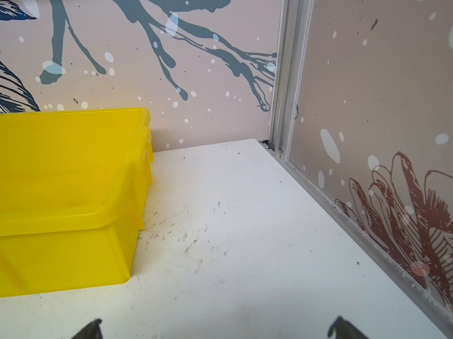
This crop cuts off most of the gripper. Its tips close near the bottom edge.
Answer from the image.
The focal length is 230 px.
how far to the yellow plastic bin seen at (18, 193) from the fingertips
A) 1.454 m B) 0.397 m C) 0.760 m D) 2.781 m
B
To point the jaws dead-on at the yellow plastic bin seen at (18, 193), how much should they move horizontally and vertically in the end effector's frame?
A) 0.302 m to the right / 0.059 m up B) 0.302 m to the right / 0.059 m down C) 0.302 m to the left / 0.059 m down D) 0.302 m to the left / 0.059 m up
C
